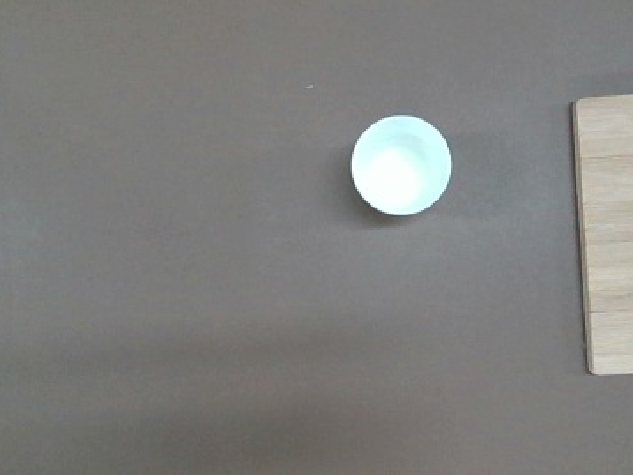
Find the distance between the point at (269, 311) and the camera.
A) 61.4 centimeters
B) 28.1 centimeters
A
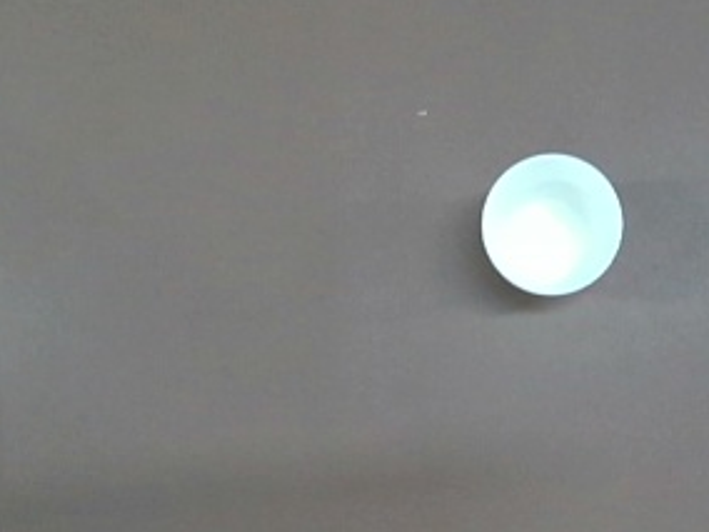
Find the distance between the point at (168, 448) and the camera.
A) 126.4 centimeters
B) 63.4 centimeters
B
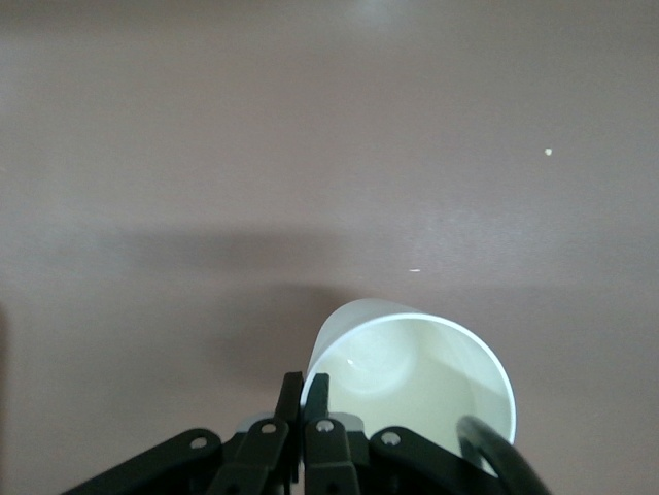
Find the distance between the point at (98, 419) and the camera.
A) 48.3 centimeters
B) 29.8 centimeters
B
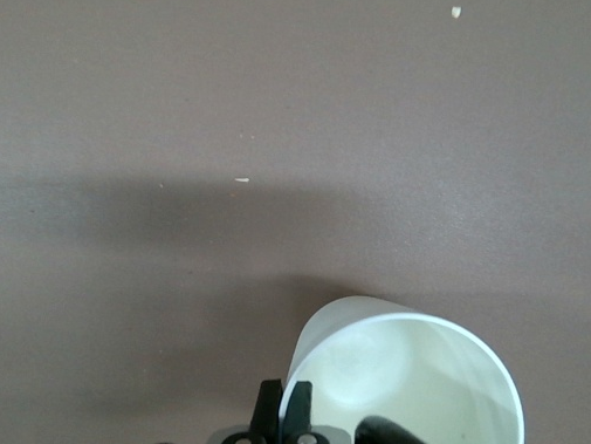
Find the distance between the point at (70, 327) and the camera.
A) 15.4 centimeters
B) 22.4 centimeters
B
